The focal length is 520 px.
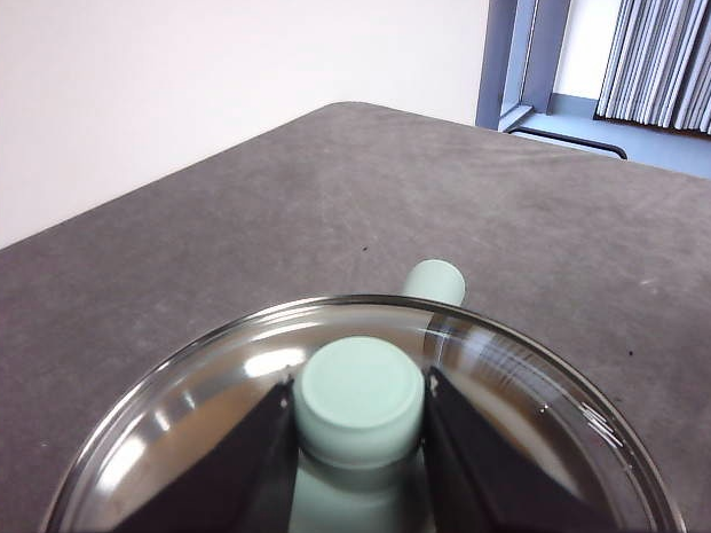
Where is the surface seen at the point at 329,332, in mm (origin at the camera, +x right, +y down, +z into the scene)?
(-9, 23, 183)

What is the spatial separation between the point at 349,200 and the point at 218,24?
0.27m

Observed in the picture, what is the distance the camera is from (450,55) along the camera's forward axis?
1141mm

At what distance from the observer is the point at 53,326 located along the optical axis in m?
0.41

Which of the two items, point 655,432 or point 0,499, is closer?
point 0,499

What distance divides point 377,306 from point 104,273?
367 millimetres

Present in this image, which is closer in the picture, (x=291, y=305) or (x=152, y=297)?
(x=291, y=305)

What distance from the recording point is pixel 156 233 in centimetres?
52.8

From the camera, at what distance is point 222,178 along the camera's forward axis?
2.066ft

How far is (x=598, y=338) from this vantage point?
406mm

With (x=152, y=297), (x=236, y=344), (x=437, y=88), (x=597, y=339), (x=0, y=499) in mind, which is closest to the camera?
(x=236, y=344)

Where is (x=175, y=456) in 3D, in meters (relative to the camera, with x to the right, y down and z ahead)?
(-0.054, 0.057, 0.158)

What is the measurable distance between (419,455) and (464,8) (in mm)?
1187

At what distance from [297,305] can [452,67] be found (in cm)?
111.2

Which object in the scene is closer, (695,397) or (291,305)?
(291,305)

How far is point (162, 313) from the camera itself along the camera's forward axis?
428 millimetres

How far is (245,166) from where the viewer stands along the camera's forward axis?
2.158 ft

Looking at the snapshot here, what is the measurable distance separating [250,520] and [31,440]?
0.32m

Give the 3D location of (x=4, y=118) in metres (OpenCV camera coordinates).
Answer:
(-0.316, -0.133, 0.471)

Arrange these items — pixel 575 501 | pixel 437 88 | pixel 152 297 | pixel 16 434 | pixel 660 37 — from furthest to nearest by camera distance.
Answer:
pixel 660 37 → pixel 437 88 → pixel 152 297 → pixel 16 434 → pixel 575 501

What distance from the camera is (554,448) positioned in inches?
6.27

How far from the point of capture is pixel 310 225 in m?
0.54

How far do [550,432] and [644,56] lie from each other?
3.19 metres
